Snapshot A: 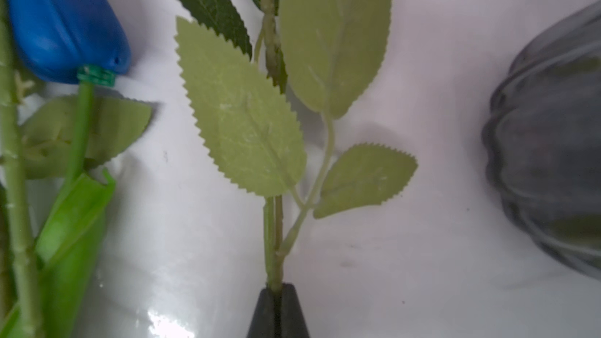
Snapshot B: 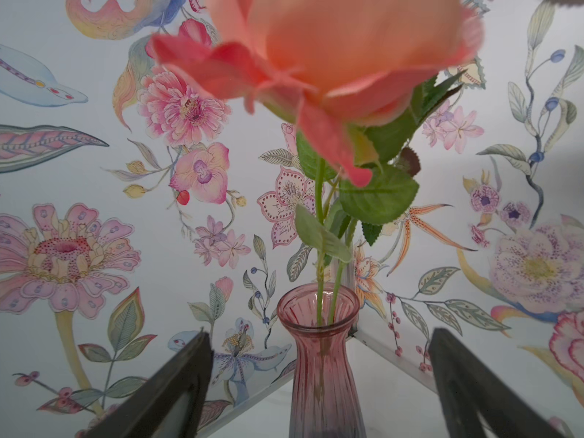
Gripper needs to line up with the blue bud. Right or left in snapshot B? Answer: right
